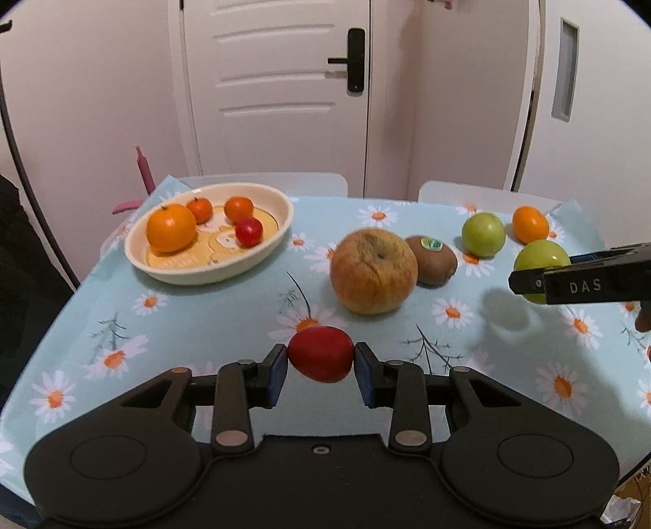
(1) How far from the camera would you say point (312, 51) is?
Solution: Depth: 92.7 centimetres.
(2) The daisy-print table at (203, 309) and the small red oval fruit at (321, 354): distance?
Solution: Looks like 16.5 centimetres.
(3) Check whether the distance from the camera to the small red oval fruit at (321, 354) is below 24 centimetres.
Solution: yes
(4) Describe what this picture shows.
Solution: Black grippers reach over a table with a light blue daisy-print cloth, where various fruits sit on the cloth and in a shallow dish in front of a white door.
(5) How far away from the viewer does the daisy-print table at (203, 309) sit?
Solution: The daisy-print table at (203, 309) sits about 26.4 centimetres away.
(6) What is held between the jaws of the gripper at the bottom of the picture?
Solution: a small red oval fruit
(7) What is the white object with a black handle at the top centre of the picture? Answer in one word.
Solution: Door
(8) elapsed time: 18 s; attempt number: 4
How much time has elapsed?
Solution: The elapsed time is 18 seconds.
